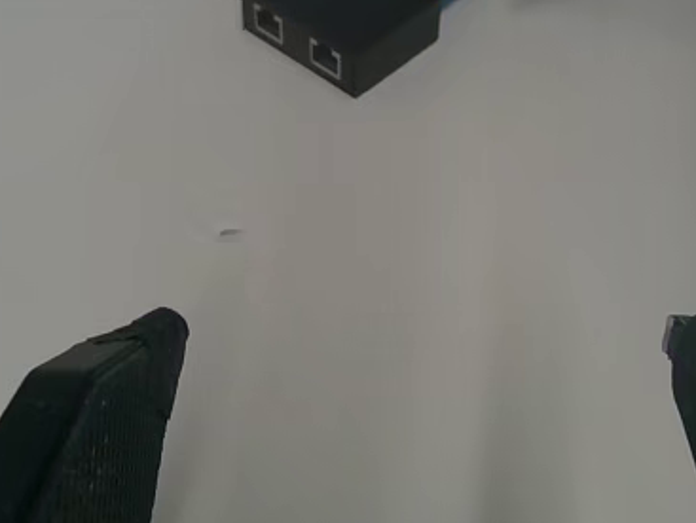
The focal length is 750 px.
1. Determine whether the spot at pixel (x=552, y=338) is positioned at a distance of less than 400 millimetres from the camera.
Yes.
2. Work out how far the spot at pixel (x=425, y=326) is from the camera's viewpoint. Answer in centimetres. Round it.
Approx. 21 centimetres.
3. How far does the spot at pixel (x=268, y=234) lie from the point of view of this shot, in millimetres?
Approx. 226 millimetres.
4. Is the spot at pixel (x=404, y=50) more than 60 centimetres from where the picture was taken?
No.
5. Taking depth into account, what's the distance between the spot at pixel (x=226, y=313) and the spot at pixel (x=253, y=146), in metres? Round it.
Approx. 0.06 metres.
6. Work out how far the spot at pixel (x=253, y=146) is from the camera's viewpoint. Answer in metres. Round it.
Approx. 0.25 metres.
